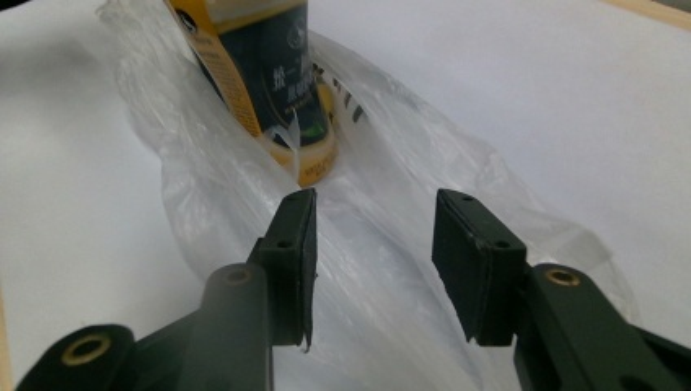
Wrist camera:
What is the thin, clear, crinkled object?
A plastic bag

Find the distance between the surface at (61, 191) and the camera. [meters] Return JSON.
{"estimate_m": 0.252}

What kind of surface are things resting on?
They are resting on a flat white surface.

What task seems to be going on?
Handling a bottle and a plastic bag

